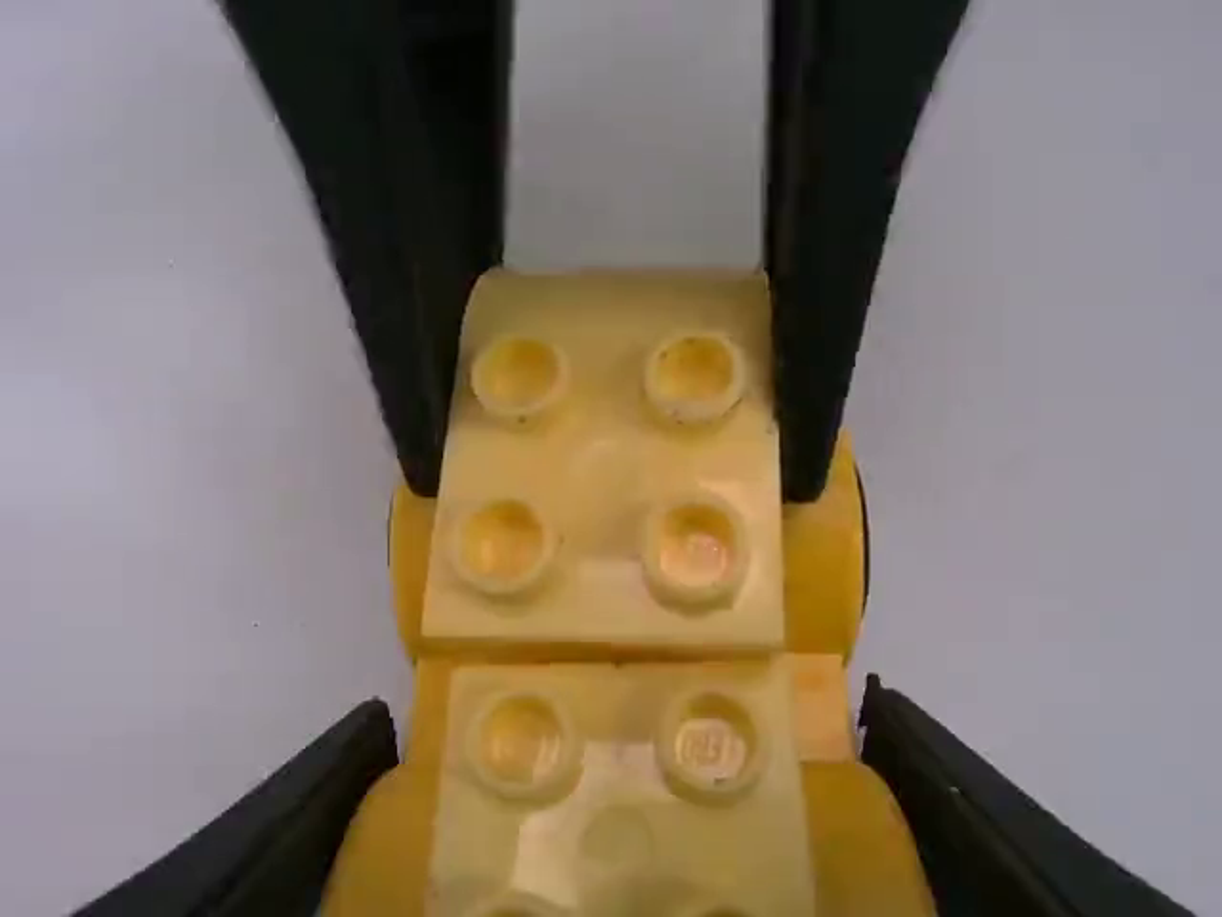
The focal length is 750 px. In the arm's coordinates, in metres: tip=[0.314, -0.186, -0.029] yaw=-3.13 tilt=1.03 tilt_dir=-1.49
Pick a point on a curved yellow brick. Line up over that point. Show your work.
Curved yellow brick: at (602, 461)
Spot straight below the gripper: (631, 736)
Gap right in the picture ≈ 0.002 m
Gap up in the picture ≈ 0.017 m
Picture right, in the arm's axes = (cos(yaw), sin(yaw)) = (cos(-3.13), sin(-3.13)) = (-1.000, -0.012)
Picture up, in the arm's axes = (-sin(yaw), cos(yaw)) = (0.012, -1.000)
Move = gap right × picture right + gap up × picture up = 0.002 × (-1.000, -0.012) + 0.017 × (0.012, -1.000) = (-0.002, -0.017) m
Goal = tip + move = (0.314, -0.186) + (-0.002, -0.017) = (0.312, -0.203) m
Distance to move = √((-0.002)² + (-0.017)²) = 0.017 m
Lined up already (within 0.02 m)? 0.017 < 0.02, so yes
